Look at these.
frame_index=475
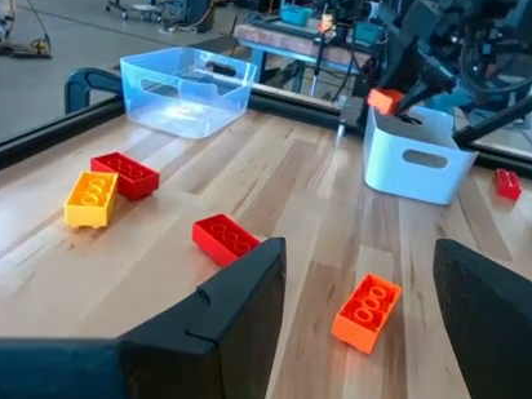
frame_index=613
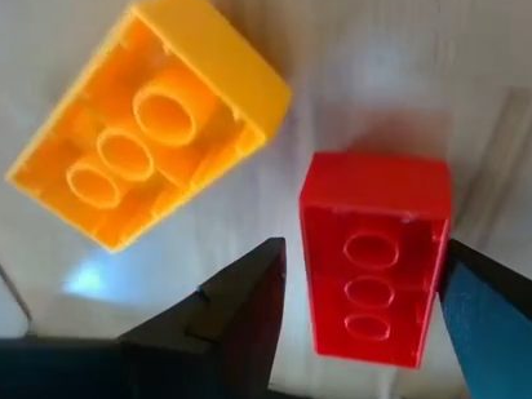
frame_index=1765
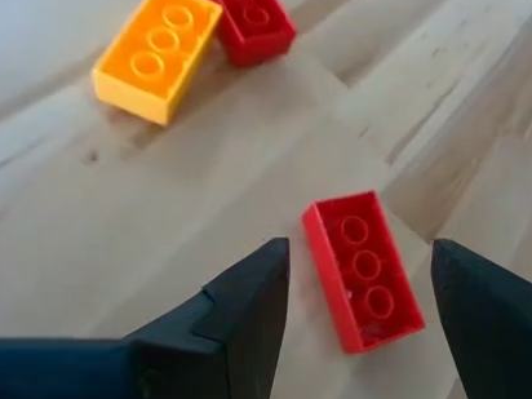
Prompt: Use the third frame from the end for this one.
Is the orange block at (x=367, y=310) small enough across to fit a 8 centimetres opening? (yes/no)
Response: Yes

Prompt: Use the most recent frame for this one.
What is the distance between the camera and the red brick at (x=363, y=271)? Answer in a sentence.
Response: The red brick at (x=363, y=271) appears at a camera distance of 18.3 centimetres.

